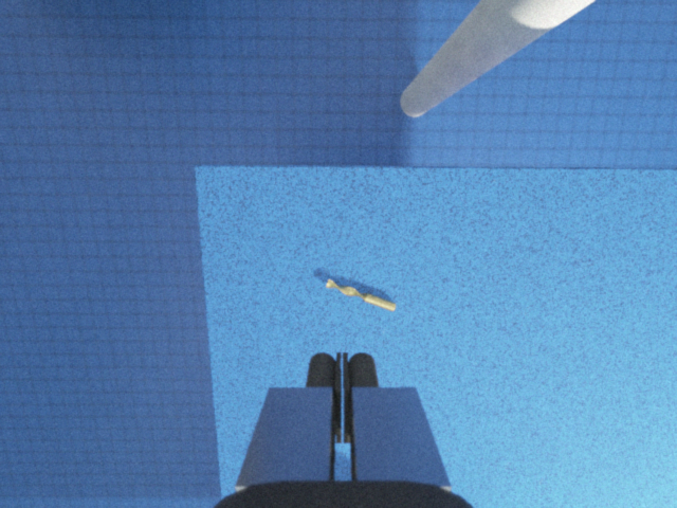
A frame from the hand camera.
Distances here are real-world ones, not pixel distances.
[INFO] pixel (140, 55) to pixel (103, 476) dist: 151.3 cm
[INFO] line length pixel (604, 238) to pixel (17, 262): 157.3 cm
[INFO] direct distance pixel (341, 80)–pixel (627, 291): 92.6 cm
[INFO] pixel (627, 291) camera range: 40.6 cm
[INFO] pixel (140, 55) depth: 105.0 cm
[INFO] pixel (103, 476) observed depth: 137.7 cm
[INFO] pixel (604, 238) camera depth: 39.2 cm
